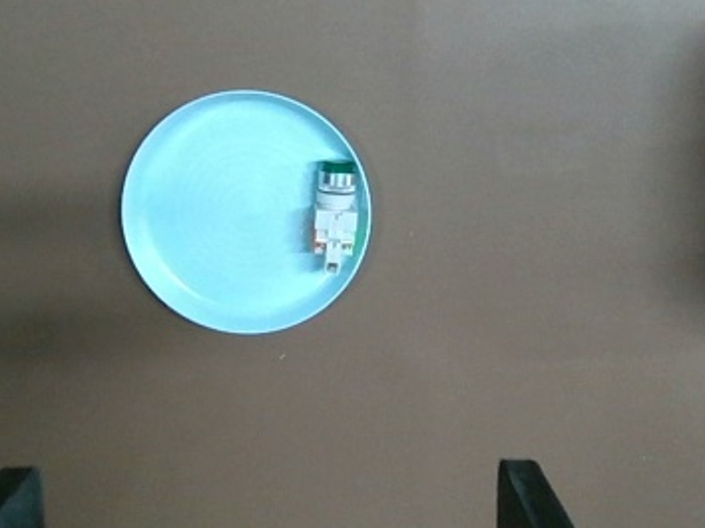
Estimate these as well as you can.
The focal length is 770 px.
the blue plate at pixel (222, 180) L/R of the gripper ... Left
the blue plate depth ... 22.9 inches
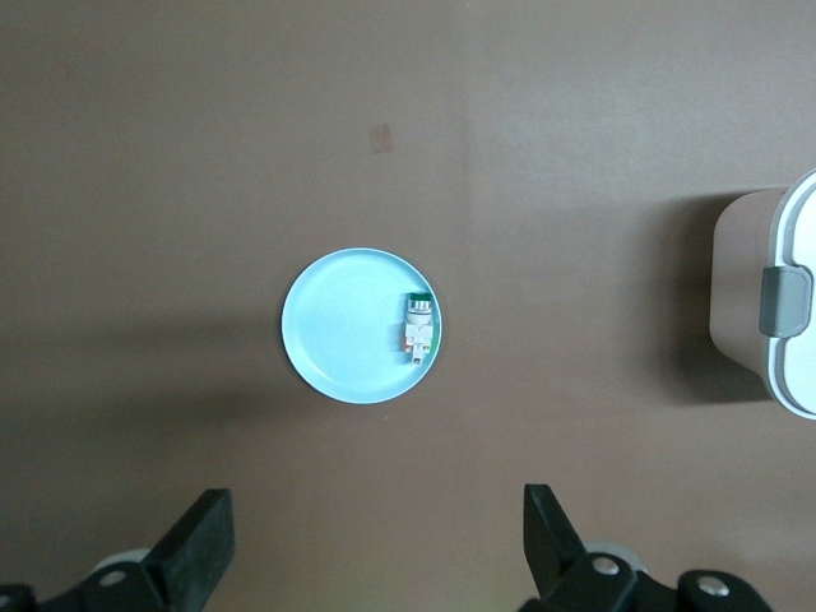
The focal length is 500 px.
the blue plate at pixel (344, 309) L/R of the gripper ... Left
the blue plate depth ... 22.9 inches
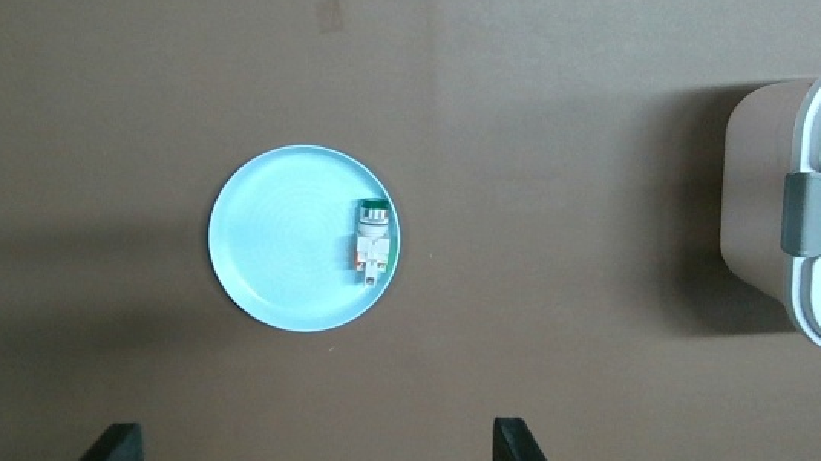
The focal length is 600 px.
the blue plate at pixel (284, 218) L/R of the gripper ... Left
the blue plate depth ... 23.0 inches
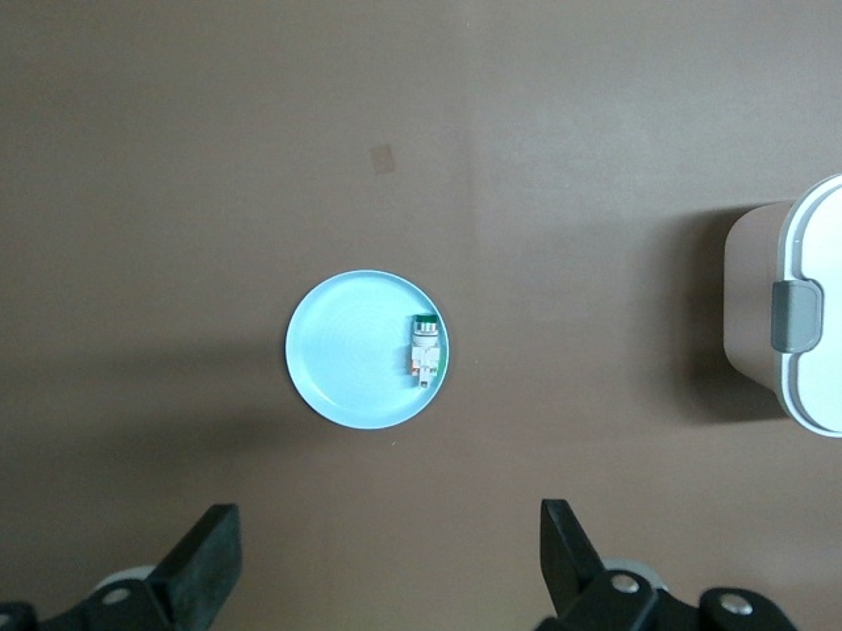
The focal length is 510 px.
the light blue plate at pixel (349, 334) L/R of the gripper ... Left
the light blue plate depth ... 23.2 inches
